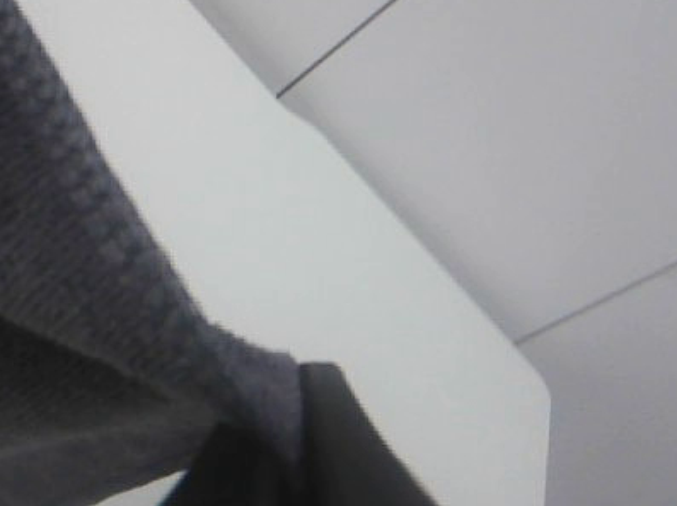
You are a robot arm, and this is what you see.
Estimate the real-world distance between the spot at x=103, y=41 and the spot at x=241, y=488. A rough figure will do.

around 59 cm

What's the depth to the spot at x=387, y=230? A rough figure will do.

around 81 cm

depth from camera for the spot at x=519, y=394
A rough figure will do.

around 85 cm

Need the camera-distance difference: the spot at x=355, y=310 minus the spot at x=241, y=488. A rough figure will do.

around 62 cm

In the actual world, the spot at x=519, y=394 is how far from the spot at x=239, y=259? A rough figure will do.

around 36 cm

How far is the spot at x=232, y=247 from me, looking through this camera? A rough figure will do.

around 62 cm

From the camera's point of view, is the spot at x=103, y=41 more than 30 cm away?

yes

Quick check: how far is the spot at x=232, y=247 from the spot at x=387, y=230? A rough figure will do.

around 23 cm

